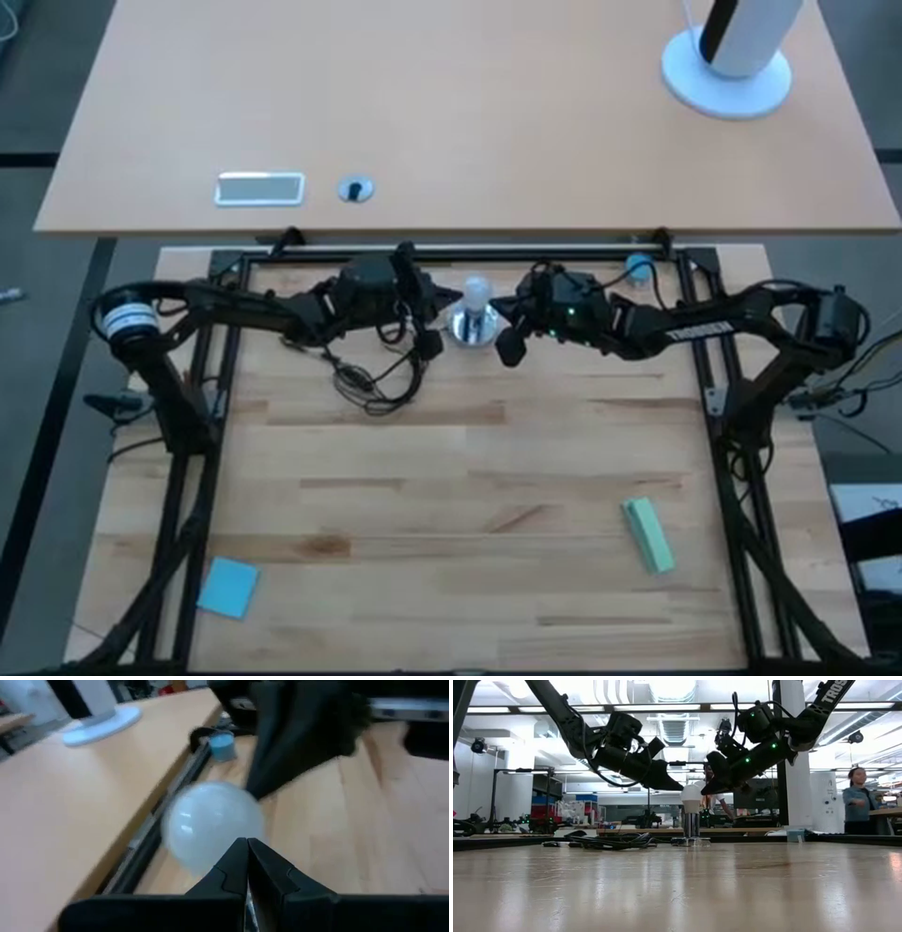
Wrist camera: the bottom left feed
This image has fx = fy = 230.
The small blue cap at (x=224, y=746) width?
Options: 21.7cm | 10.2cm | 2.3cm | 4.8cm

4.8cm

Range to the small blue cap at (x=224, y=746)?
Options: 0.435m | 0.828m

0.435m

